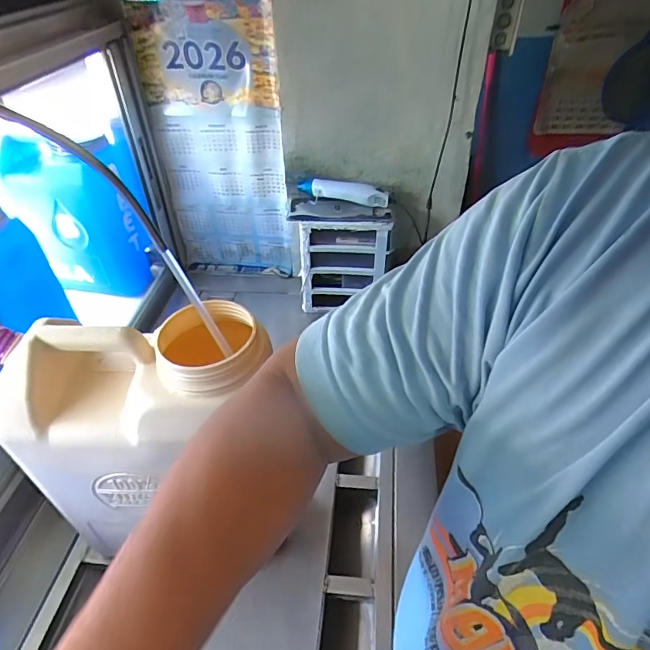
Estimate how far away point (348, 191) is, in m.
1.078
